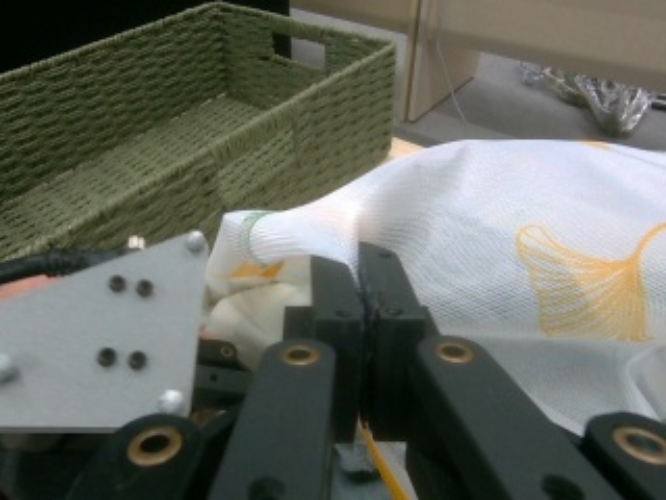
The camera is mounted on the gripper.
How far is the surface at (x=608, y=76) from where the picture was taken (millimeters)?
1313 mm

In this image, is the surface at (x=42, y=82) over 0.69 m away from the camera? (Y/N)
N

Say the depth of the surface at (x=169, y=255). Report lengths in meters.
0.130 m

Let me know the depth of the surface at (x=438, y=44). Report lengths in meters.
1.656 m

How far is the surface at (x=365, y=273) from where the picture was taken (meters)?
0.097 m

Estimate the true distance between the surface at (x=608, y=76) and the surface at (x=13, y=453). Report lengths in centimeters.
157.2 cm

